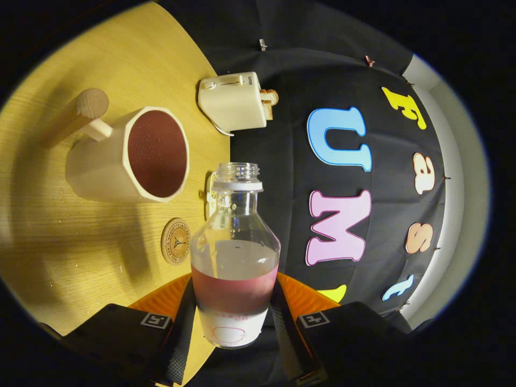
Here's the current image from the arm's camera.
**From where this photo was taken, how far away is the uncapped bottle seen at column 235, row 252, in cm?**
About 9.2 centimetres.

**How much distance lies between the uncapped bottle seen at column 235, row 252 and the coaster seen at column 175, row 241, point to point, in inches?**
About 7.2 inches.

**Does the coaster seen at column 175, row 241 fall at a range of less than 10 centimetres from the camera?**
No.

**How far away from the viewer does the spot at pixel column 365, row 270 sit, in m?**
About 0.666 metres.

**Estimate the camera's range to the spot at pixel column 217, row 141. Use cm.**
About 50.3 centimetres.

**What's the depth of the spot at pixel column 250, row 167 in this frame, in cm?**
About 10.1 centimetres.

